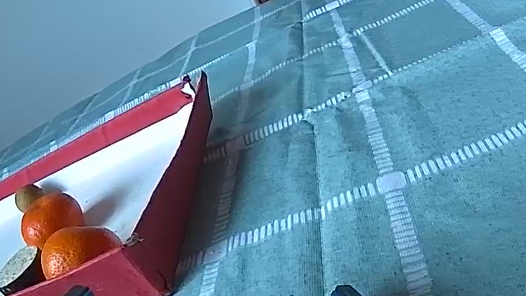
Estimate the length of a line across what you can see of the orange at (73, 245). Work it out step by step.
True size ≈ 3.8 cm
Endpoints: (41, 262), (107, 228)
Size in the image = sqrt((107 - 41)^2 + (262 - 228)^2) = 74 px
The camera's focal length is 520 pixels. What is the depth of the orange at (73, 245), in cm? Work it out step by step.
Depth = focal length * true size / size in the image = 520 * 3.8 / 74 = 26.7 cm
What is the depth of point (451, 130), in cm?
22.3
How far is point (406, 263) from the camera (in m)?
0.175
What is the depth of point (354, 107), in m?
0.290
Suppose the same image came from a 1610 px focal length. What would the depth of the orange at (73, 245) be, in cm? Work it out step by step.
Depth = focal length * true size / size in the image = 1610 * 3.8 / 74 = 82.7 cm
